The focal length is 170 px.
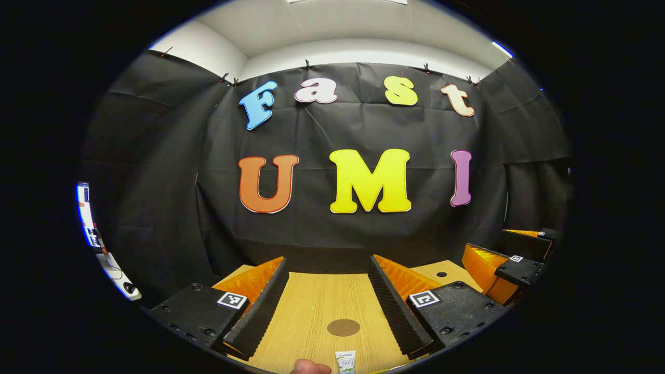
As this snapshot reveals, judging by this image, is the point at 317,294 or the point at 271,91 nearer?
the point at 317,294

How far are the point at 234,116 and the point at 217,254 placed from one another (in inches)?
32.16

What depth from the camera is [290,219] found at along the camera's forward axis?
661 millimetres

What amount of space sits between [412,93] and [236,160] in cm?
99.6

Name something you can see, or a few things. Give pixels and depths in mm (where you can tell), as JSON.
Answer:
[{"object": "round brown coaster", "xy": [343, 327]}, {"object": "white toothpaste tube", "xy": [345, 362]}, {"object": "wooden desktop", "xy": [311, 311], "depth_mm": 384}]

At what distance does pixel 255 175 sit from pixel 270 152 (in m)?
0.13

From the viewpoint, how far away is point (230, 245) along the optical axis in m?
0.65

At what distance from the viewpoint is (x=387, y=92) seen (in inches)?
26.75

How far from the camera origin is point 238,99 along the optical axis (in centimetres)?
69.5

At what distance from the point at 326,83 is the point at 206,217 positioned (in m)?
0.97

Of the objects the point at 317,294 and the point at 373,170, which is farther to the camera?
the point at 373,170

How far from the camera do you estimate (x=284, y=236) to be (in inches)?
25.86

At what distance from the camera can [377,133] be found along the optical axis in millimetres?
671

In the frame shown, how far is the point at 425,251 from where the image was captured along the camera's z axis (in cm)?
65.8

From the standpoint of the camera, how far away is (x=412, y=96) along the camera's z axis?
68.3cm

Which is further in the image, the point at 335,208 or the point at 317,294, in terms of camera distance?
the point at 335,208

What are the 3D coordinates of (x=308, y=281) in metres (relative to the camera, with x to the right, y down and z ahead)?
(-0.092, 0.412, 0.576)

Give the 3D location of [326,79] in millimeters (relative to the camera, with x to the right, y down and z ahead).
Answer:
(-27, -669, 687)
